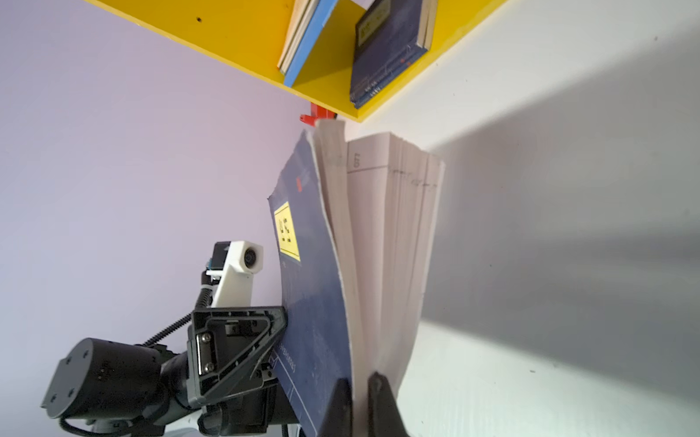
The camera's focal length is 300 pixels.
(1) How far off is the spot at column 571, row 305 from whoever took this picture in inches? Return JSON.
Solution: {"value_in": 6.8}
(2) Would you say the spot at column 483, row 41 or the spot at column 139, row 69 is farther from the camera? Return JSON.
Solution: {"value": "spot at column 139, row 69"}
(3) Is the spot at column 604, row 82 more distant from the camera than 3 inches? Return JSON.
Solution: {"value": true}
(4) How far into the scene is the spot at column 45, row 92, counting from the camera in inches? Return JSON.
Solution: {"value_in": 23.7}
